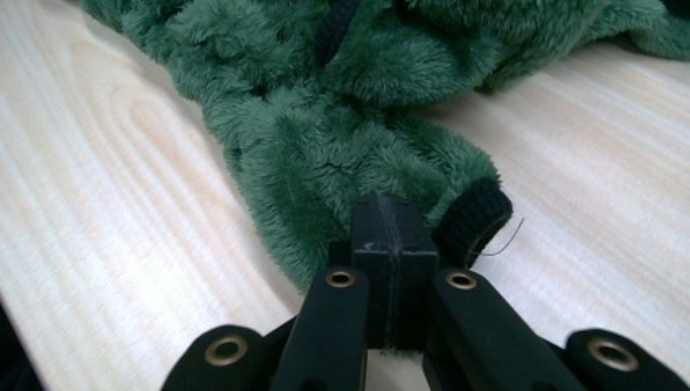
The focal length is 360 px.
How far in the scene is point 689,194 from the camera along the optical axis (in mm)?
115

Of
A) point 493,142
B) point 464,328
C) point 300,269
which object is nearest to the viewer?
point 464,328

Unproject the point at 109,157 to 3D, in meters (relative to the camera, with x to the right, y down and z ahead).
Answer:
(-0.090, -0.015, 0.135)

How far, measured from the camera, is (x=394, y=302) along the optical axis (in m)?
0.074

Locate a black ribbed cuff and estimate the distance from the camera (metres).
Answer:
[476, 219], 0.084 metres

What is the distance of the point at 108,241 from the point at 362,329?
106 millimetres

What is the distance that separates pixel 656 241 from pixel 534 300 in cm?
4.5

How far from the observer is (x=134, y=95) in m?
0.146

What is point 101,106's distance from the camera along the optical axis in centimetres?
14.5

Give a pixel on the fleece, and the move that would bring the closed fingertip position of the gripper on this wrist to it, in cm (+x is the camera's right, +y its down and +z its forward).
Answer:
(326,139), offset (-1.4, -2.3, -0.8)

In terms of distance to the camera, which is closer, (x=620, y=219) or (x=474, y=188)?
(x=474, y=188)

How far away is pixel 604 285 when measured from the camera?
0.106 m

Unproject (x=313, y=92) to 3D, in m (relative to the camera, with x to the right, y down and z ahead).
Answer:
(-0.010, -0.034, 0.115)

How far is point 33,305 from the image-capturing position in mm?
113

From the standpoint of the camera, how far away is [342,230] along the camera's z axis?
3.65 inches

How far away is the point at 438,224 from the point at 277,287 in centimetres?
5.2

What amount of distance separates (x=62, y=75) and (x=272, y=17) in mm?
101

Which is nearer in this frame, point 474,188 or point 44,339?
point 474,188

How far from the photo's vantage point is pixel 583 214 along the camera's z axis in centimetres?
11.5
